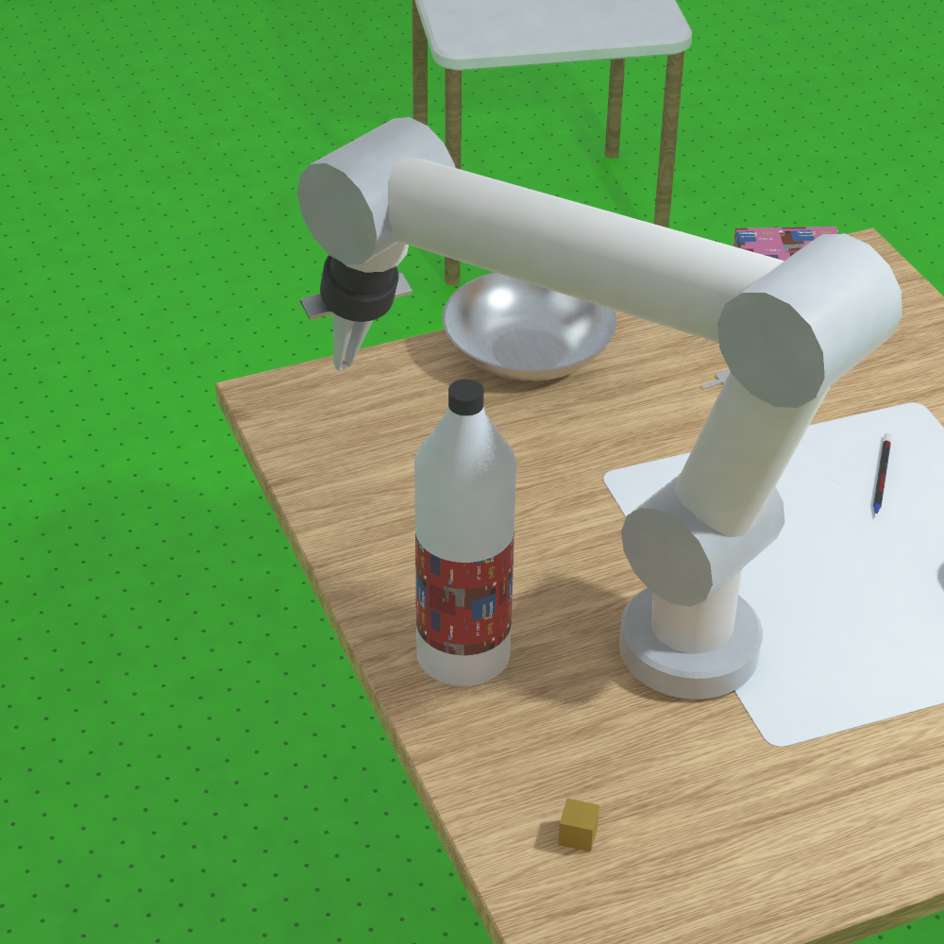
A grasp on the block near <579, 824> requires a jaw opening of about 0.1 ft.
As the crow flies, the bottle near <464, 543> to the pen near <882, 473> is 1.8 ft.
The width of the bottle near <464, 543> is 0.3 ft.
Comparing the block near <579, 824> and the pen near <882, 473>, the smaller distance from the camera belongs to the block.
